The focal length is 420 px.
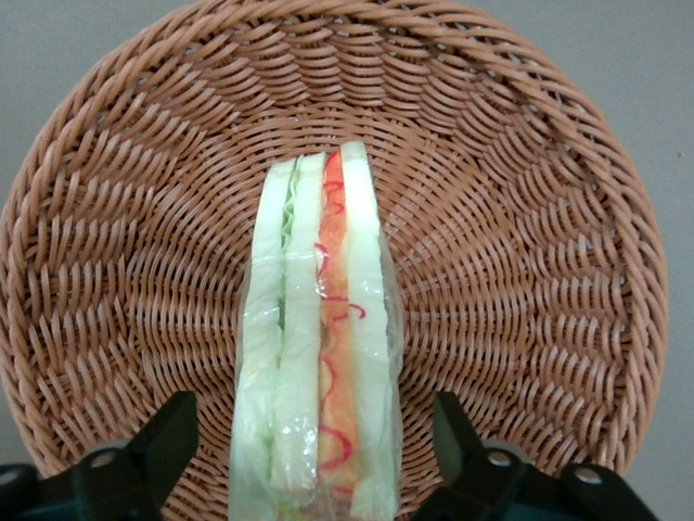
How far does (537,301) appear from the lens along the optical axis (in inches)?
8.59

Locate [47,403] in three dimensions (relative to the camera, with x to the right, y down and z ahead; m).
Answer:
(-0.143, 0.065, 0.197)

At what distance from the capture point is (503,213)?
215mm

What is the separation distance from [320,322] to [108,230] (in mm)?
139

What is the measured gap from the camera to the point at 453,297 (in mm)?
218

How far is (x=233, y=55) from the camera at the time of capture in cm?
18.2

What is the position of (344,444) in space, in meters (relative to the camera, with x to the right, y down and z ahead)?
(-0.002, 0.050, 0.118)

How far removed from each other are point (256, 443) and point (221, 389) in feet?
0.397

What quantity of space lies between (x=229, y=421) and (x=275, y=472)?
5.07 inches

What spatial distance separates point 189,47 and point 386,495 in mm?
180

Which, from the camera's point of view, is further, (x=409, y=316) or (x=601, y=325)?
(x=409, y=316)

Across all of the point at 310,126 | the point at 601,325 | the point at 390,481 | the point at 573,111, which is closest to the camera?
the point at 390,481

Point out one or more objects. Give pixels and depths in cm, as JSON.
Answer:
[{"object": "sandwich", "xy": [321, 326], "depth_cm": 13.5}, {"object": "basket", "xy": [521, 217], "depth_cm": 21.3}]

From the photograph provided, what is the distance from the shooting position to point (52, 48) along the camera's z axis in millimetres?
222

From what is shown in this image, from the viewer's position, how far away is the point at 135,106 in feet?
0.591

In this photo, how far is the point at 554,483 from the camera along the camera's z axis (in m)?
0.102

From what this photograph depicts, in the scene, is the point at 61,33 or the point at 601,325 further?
the point at 61,33

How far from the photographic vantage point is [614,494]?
92mm
